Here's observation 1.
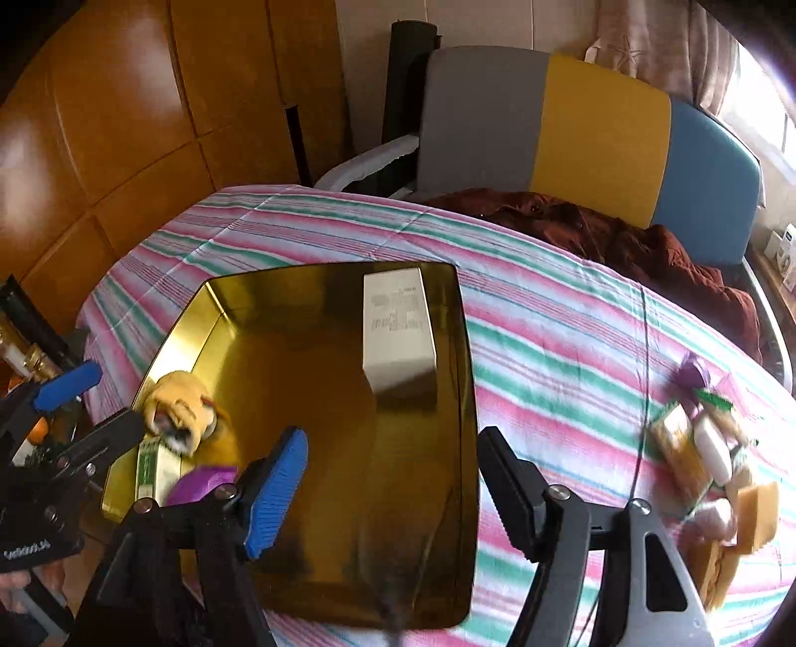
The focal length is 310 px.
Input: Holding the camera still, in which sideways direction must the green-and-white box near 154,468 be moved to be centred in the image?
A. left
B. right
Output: B
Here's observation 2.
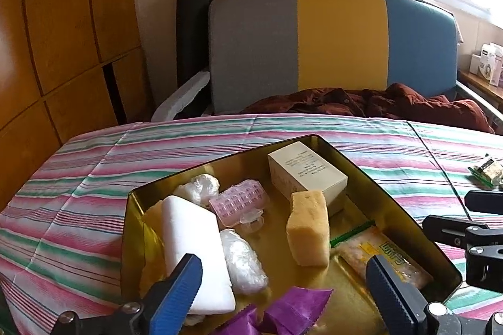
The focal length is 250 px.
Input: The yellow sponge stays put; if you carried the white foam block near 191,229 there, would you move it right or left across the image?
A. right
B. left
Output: A
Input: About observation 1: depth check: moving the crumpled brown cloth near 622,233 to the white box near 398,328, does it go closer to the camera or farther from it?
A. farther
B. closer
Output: B
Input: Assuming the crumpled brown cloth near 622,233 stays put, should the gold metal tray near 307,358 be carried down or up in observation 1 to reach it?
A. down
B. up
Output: B
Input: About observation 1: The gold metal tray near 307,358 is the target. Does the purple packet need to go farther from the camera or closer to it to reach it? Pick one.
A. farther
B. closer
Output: A
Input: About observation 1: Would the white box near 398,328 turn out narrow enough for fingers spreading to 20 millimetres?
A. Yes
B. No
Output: B
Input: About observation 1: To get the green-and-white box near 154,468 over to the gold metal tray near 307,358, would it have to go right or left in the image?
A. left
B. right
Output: B
